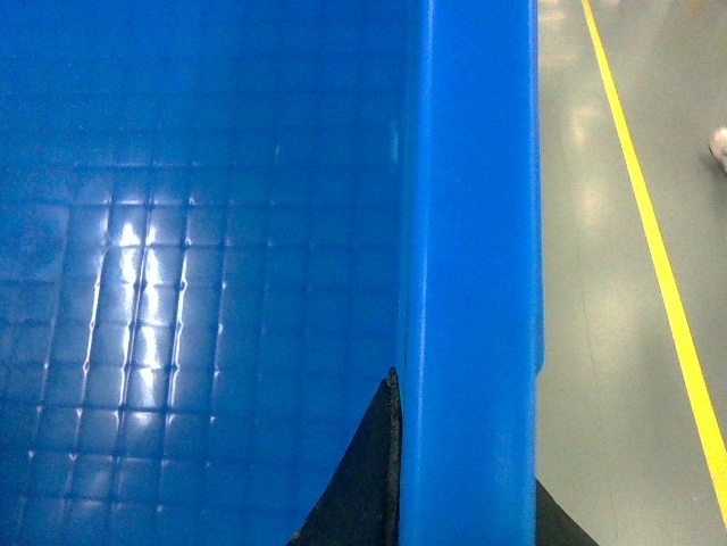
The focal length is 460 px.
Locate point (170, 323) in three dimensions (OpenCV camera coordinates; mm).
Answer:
(-99, 20, 224)

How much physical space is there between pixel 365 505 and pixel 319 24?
242 millimetres

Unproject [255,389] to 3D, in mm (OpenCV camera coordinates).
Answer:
(-55, 50, 213)

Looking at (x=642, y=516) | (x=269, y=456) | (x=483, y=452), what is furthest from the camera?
(x=642, y=516)

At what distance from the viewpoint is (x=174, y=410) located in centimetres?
21.6

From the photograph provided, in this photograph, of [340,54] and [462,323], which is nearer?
[462,323]

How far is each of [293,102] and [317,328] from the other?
0.116 m

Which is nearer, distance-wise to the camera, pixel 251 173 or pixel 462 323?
pixel 462 323

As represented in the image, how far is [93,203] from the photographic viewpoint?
0.238 meters

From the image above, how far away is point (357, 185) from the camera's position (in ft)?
0.730

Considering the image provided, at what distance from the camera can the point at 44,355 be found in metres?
0.227

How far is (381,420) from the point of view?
0.070 meters

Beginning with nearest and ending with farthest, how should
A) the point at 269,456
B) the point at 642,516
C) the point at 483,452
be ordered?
the point at 483,452
the point at 269,456
the point at 642,516

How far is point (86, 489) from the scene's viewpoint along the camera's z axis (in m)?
0.213

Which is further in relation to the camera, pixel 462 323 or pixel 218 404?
pixel 218 404

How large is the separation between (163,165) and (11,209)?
85 millimetres

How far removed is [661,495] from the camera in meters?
1.083

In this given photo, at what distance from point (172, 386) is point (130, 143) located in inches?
5.09

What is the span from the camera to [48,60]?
9.72 inches

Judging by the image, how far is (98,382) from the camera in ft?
0.731

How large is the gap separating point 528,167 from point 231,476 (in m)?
0.196

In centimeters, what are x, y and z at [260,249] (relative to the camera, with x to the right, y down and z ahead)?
(-5.5, -1.6, 22.5)
